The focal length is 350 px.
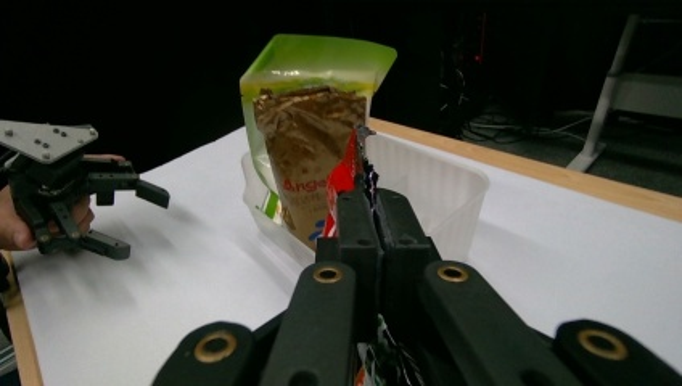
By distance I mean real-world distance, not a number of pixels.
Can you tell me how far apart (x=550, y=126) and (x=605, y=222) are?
1.688 m

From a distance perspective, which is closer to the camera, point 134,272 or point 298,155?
point 298,155

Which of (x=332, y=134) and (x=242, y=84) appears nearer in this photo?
(x=332, y=134)

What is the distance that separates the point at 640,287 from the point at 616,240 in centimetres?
5.6

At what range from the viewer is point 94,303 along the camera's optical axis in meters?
0.357

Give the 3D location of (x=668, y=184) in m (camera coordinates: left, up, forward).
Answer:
(-1.287, 0.039, 1.358)

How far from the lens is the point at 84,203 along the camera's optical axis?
382 mm

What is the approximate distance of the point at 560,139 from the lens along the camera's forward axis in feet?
5.649

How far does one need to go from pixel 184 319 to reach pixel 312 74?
0.865 feet

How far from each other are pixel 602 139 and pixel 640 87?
0.380 metres

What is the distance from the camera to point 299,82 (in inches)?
13.21

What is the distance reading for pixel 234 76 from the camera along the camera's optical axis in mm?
1338

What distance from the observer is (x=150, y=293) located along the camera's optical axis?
36.0 centimetres

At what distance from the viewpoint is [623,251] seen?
324mm

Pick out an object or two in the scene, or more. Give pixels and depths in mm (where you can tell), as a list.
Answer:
- clear plastic tub (438, 188)
- brown pouch (311, 164): 287 mm

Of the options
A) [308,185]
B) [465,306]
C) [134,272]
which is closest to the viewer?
[465,306]

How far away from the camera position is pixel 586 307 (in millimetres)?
284

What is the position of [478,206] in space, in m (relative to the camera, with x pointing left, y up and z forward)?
(-0.116, -0.010, 0.291)
